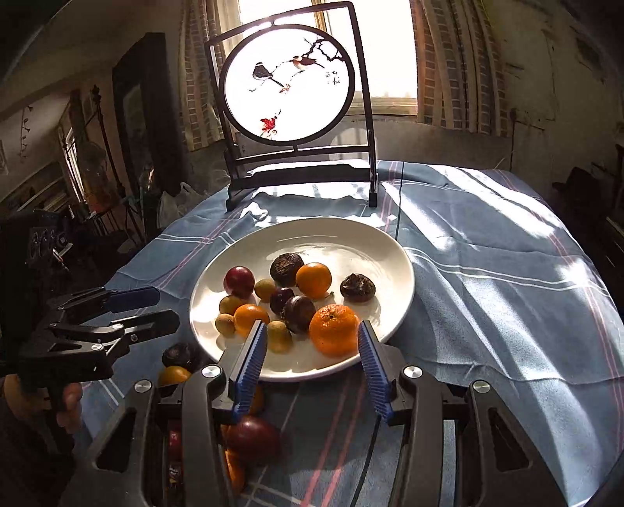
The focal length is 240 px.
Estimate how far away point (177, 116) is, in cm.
123.1
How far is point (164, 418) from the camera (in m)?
0.06
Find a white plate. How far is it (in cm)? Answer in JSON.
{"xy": [350, 247], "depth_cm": 32.5}
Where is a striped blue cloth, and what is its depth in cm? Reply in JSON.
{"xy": [512, 307], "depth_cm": 20.8}
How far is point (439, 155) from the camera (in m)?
0.92
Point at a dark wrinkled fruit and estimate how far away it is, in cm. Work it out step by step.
Position in the image: (356, 288)
Opposite edges: (346, 277), (369, 300)
Size in the image = sqrt((369 - 346)**2 + (300 - 277)**2) = 33 px
Actual size ~ 3.3 cm
Distance from the camera = focal length * actual size / size in the image = 240 * 3.3 / 33 = 24.0 cm
